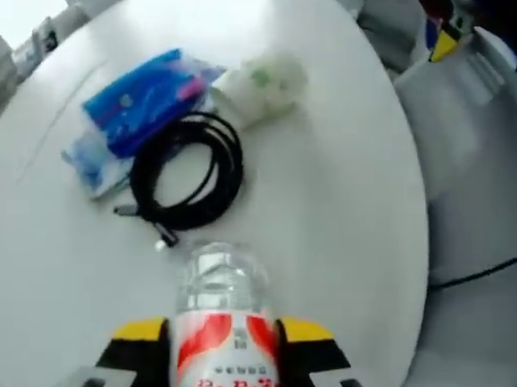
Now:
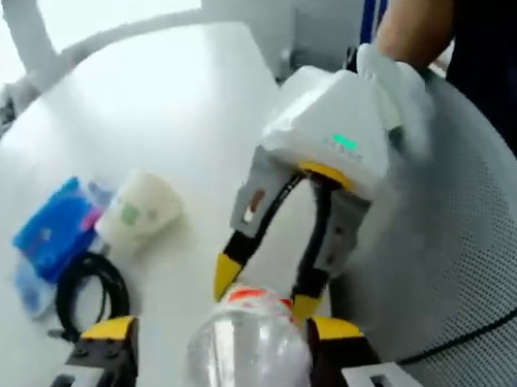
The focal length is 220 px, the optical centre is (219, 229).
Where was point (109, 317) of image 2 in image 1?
[218, 185]
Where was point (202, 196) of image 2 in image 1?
[314, 93]
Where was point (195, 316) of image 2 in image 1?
[318, 198]
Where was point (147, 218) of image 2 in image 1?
[278, 87]
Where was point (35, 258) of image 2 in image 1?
[108, 127]
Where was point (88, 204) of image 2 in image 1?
[188, 75]
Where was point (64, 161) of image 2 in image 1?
[139, 54]
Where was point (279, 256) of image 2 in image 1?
[389, 162]
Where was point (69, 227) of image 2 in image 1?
[162, 95]
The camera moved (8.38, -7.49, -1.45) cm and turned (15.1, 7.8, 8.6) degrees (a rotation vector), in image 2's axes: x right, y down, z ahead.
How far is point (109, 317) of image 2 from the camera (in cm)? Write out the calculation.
In image 1: (218, 185)
Lens distortion: too large to triangulate
Depth by eye ~ 18.8 cm
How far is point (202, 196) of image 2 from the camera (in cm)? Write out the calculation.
In image 1: (314, 93)
Lens distortion: too large to triangulate
Depth by eye ~ 27.7 cm
